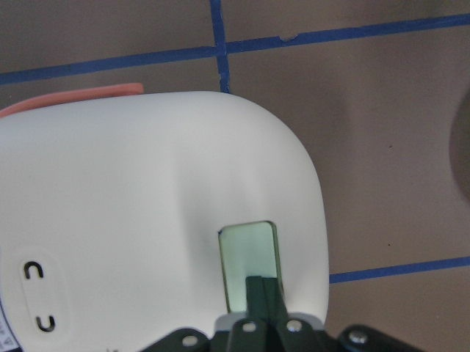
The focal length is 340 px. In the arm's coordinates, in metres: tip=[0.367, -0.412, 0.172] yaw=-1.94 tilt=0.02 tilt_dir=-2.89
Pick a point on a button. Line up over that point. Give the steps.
Button: pixel (248, 252)
Spot straight below the gripper: (246, 214)
Error right in the picture ≈ -0.007 m
Error up in the picture ≈ 0.027 m, after correcting for the viewing angle (in raw pixels, the point is below the landing spot)
Picture right, in the arm's axes = (cos(yaw), sin(yaw)) = (cos(-1.94), sin(-1.94)) = (-0.361, -0.933)
Picture up, in the arm's axes = (-sin(yaw), cos(yaw)) = (0.933, -0.361)
Move = error right × picture right + error up × picture up = -0.007 × (-0.361, -0.933) + 0.027 × (0.933, -0.361) = (0.028, -0.003) m
Target = tip + move = (0.367, -0.412) + (0.028, -0.003) = (0.395, -0.415) m
Length of the move = √(0.028² + (-0.003)²) = 0.028 m
Lined up before the move (within 0.02 m)? 0.028 ≥ 0.02, so no
